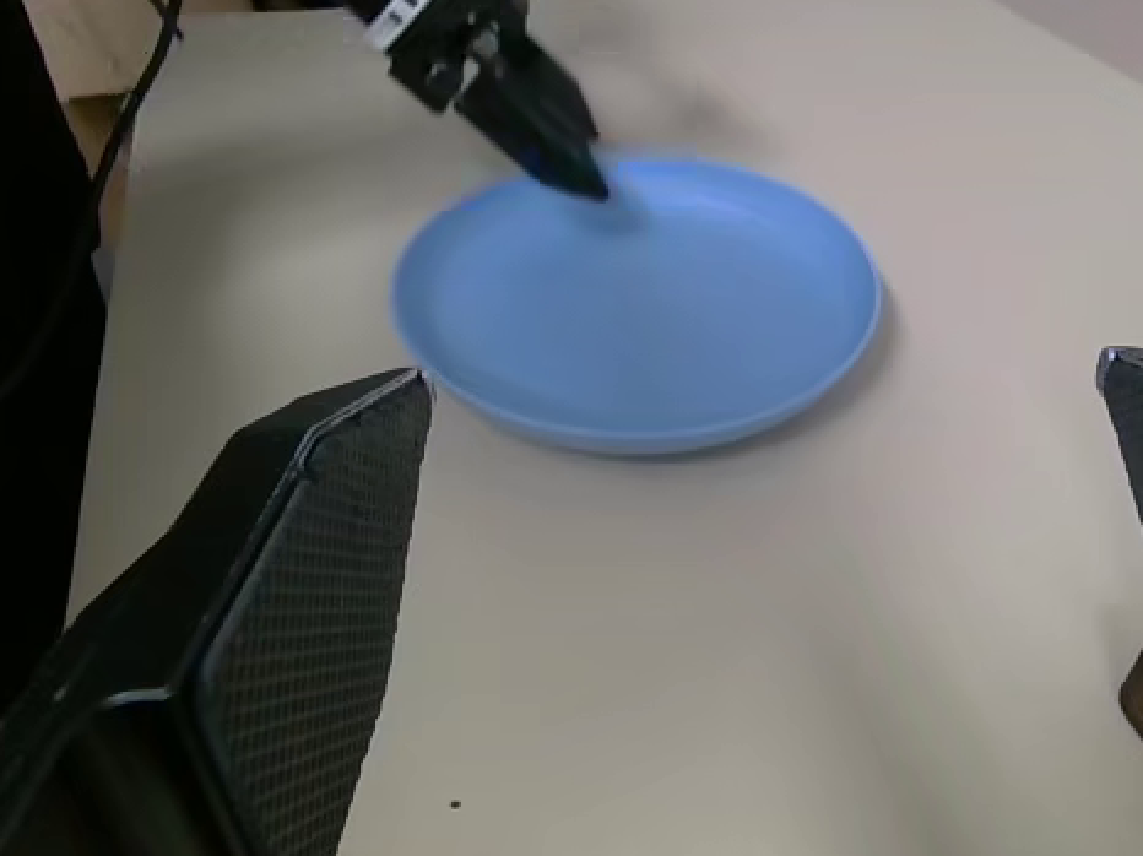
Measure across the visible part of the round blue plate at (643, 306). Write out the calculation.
Actual size ≈ 17.8 cm
Edge pixels: (393, 306), (879, 306)
Size in the image = 879 - 393 = 486 px
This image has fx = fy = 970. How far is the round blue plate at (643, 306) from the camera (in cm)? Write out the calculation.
Distance = focal length · actual size / size in the image = 970 · 17.8 / 486 = 35.5 cm
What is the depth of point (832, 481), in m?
0.311
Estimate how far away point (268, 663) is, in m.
0.063
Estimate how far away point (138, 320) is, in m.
0.372
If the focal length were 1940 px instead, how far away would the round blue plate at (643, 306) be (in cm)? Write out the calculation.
Distance = focal length · actual size / size in the image = 1940 · 17.8 / 486 = 71.1 cm
